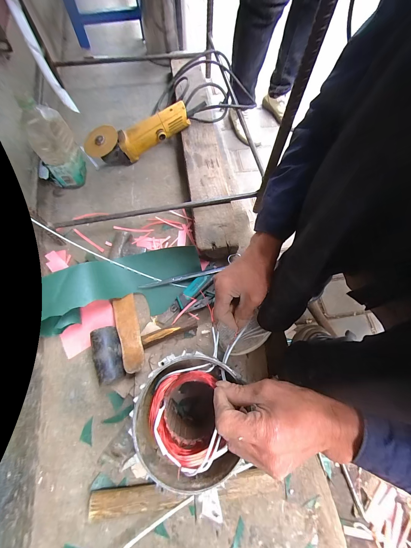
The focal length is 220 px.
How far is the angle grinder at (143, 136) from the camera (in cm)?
61.2
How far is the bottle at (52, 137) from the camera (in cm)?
52.5
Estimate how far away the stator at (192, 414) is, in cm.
36.7
